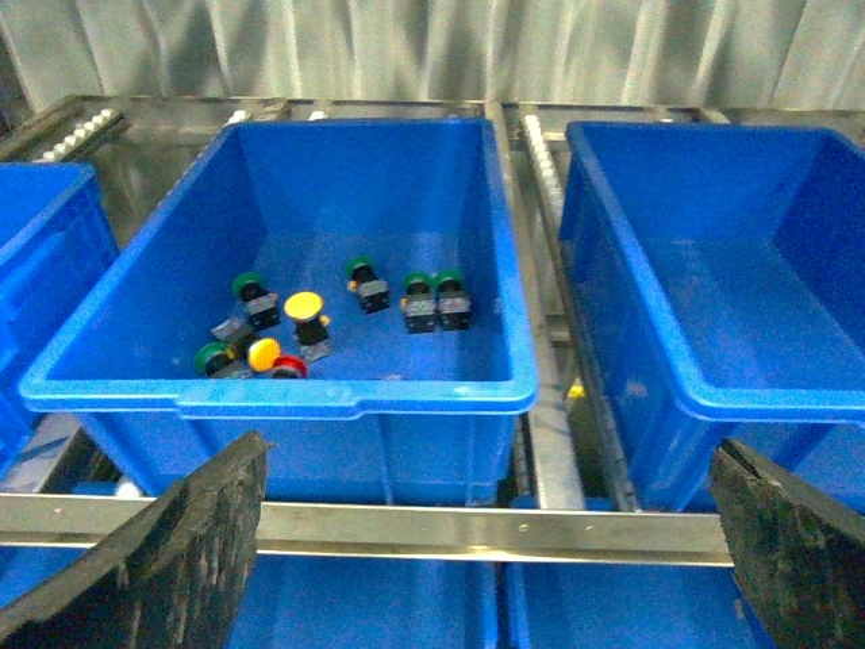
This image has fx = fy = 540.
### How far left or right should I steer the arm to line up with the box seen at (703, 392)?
right by 17.5 cm

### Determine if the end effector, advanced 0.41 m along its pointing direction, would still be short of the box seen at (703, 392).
no

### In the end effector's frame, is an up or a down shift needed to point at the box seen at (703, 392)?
down

